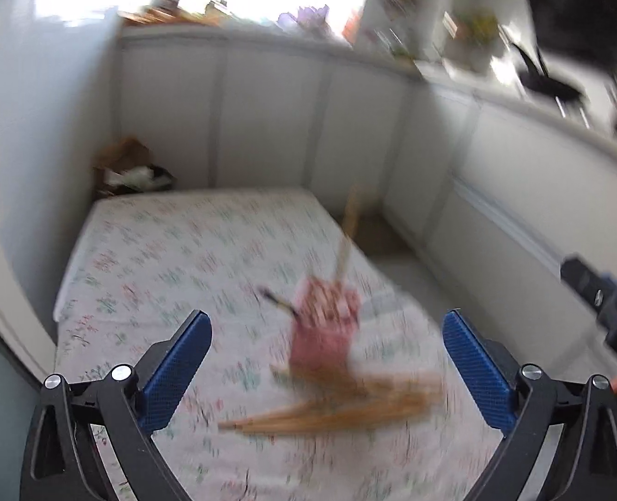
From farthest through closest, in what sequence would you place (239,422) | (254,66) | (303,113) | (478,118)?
(303,113)
(254,66)
(478,118)
(239,422)

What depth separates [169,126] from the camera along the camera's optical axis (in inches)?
34.17

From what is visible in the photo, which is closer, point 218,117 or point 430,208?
point 218,117

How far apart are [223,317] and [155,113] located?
832 mm

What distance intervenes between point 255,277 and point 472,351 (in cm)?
42.3

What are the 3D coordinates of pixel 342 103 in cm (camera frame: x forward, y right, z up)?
(100.7, 12.8, 57.5)

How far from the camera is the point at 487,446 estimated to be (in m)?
0.254

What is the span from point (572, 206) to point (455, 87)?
0.614 meters

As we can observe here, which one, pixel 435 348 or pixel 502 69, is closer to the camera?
pixel 435 348

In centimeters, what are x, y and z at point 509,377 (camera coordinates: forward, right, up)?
(6.4, 5.9, -4.0)

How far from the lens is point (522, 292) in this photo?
2.162 ft

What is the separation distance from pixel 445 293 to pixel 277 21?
1543 mm

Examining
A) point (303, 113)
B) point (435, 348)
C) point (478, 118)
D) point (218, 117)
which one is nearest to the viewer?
point (435, 348)

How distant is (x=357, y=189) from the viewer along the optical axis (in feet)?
4.179

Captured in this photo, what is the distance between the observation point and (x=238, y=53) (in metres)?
0.785

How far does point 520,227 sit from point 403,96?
2.440ft

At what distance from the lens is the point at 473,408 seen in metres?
0.309

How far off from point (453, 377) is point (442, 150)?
87.2cm

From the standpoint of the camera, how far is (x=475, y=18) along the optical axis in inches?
39.77

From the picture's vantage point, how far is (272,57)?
0.827 meters

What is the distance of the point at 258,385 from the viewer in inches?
12.58

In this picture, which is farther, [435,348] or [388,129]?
[388,129]

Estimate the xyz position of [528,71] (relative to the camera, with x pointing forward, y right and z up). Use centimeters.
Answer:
(61.7, 76.2, 62.1)
